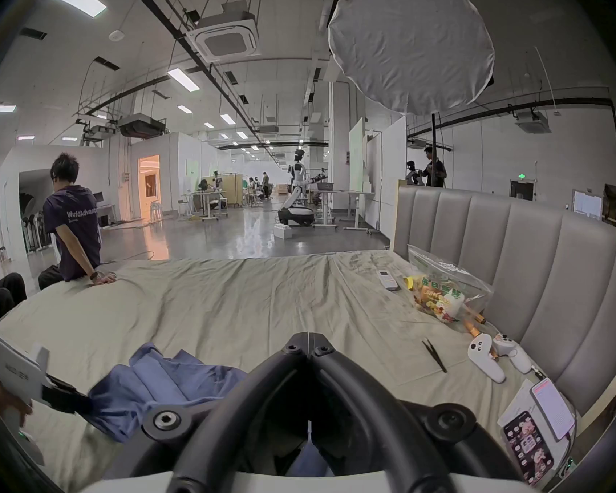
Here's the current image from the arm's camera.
The point at [309, 312] sits 1.8 feet from the camera.
Looking through the camera, the point at [373, 204] is about 12.1 feet away.
The Euclidean distance from the point at [403, 106] to the point at [279, 312] measures 3.8 feet.
